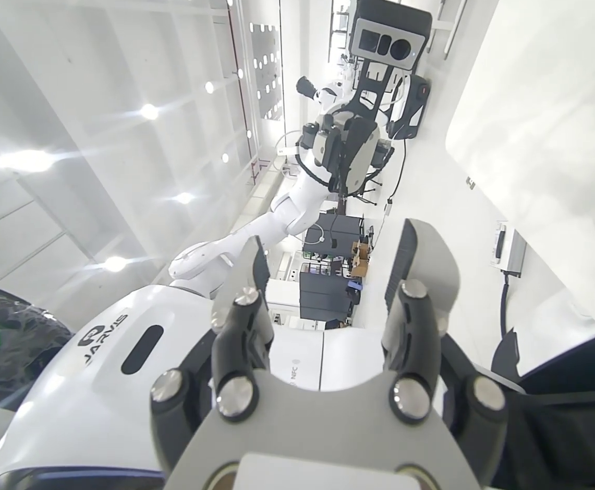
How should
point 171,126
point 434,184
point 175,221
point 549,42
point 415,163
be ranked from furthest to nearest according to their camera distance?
point 175,221 → point 171,126 → point 415,163 → point 434,184 → point 549,42

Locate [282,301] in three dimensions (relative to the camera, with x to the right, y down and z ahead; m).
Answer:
(-0.322, 1.476, 6.329)

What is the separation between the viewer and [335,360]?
35.7 centimetres

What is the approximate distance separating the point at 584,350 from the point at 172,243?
6326mm

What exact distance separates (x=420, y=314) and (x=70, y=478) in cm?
45.4

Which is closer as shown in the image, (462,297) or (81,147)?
(462,297)

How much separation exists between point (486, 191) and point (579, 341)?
1.387ft

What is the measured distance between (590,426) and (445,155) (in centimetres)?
203.3

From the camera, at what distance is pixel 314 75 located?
19.559 ft

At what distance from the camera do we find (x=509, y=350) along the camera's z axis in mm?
636

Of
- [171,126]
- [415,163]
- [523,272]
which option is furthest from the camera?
[171,126]

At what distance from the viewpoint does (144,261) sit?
5429 mm

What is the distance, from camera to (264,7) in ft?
18.63

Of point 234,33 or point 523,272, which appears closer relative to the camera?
point 523,272

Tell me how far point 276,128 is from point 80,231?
5.29m

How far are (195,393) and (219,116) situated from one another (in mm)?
7261

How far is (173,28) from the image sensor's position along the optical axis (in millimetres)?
4836

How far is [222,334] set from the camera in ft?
0.27

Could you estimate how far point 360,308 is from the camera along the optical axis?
200.44 inches

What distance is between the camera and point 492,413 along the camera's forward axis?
56 mm

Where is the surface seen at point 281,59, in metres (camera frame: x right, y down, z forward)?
(-0.398, -5.052, 6.110)

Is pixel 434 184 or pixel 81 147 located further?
pixel 81 147

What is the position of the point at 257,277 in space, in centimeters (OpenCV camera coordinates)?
(-1.7, 1.4, 10.6)
